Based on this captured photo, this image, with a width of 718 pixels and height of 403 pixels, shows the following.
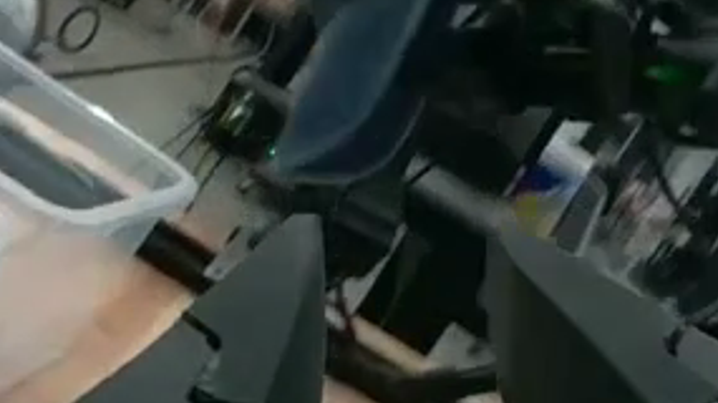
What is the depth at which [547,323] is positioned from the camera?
3.33 inches

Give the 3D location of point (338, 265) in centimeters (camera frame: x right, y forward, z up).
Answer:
(-1.9, 75.3, -5.7)

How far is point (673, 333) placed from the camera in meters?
0.076

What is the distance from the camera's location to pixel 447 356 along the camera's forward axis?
0.720 m

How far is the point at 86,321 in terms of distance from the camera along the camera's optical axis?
0.505 m

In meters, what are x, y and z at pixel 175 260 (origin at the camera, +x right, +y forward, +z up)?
(-0.137, 0.611, -0.043)

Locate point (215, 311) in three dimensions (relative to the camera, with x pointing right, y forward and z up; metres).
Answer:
(-0.014, 0.078, -0.010)

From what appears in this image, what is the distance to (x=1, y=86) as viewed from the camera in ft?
1.579

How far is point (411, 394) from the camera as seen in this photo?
23.57 inches

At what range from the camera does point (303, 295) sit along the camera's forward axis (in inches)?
3.24

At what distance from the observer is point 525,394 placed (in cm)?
9.3

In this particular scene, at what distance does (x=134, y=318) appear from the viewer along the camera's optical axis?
1.753 feet
